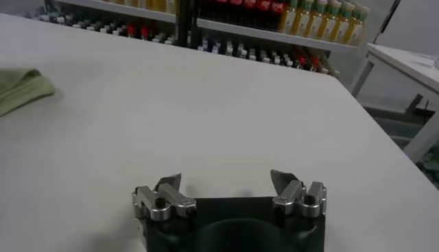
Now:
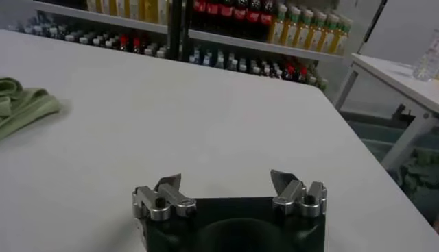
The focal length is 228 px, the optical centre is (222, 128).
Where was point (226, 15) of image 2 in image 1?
[236, 3]
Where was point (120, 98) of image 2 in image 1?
[127, 84]
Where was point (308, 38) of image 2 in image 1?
[321, 27]
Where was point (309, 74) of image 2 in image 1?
[321, 65]
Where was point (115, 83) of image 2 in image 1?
[122, 69]
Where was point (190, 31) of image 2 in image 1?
[198, 20]
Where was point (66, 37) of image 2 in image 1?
[73, 26]
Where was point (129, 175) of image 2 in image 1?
[137, 165]
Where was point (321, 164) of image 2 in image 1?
[343, 157]
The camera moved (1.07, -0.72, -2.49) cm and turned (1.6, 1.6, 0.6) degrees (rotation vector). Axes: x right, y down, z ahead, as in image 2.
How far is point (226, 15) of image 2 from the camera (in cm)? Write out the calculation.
Same point in image 1: (236, 3)
Lens distortion: small
Without the rotation = (236, 3) rotated by (-1.6, -1.6, -0.6) degrees = (228, 11)
Shift in y = 11 - 15 = -4 px, too small to triangulate
Depth by eye ≈ 119.4 cm
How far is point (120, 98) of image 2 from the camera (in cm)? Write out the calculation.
Same point in image 1: (127, 84)
Lens distortion: small
Without the rotation = (127, 84) rotated by (-1.6, -1.6, -0.6) degrees = (120, 91)
Shift in y = 91 - 98 = -7 px, too small to triangulate
Depth by eye ≈ 40.6 cm
